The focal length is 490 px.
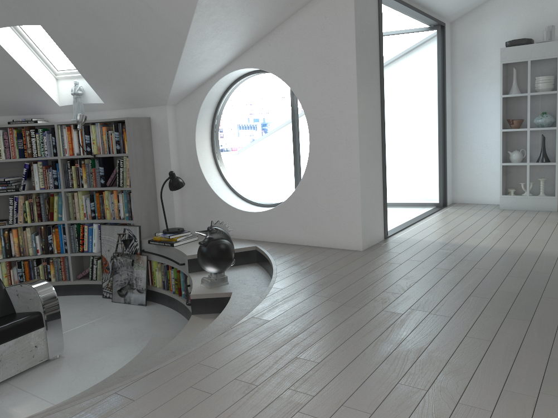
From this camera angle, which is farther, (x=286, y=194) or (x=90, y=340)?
(x=286, y=194)

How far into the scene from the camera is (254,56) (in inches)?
191

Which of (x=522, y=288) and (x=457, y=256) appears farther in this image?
(x=457, y=256)

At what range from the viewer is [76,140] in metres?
5.65

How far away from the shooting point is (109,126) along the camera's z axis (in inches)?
224

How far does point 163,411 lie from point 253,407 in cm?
37

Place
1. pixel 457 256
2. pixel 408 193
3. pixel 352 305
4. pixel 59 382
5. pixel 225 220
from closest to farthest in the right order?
pixel 352 305 → pixel 59 382 → pixel 457 256 → pixel 225 220 → pixel 408 193

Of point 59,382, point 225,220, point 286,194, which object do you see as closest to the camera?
point 59,382

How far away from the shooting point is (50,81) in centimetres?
564

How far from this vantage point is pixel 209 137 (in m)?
5.64

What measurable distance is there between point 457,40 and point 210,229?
453 centimetres

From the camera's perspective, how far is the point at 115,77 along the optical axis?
516 centimetres

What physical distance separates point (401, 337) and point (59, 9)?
3887 mm

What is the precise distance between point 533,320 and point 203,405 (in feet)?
6.15

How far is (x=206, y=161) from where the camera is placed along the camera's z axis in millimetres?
5578

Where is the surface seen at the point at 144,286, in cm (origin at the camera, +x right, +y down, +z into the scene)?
(-147, 84, 542)

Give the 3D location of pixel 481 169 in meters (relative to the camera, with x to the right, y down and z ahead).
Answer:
(2.75, -0.54, 6.69)

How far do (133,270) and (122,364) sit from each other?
160 centimetres

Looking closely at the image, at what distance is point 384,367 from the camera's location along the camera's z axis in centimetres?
233

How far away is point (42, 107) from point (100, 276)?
212 centimetres

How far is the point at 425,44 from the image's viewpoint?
2681cm

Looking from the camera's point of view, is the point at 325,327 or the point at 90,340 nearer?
the point at 325,327

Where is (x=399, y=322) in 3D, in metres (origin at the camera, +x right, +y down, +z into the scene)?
(0.69, 0.65, 2.83)
